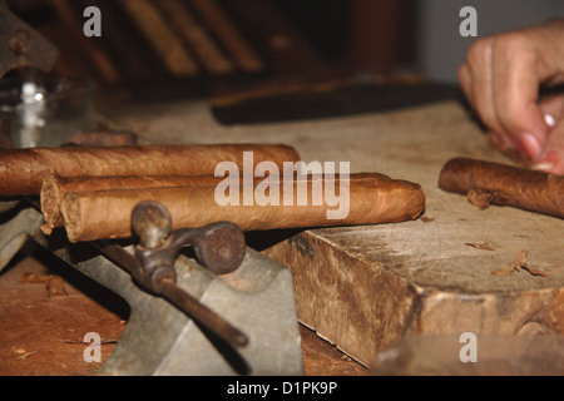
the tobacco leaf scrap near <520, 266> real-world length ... 25 millimetres
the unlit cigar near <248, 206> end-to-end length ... 164 millimetres
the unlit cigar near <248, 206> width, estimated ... 19 millimetres
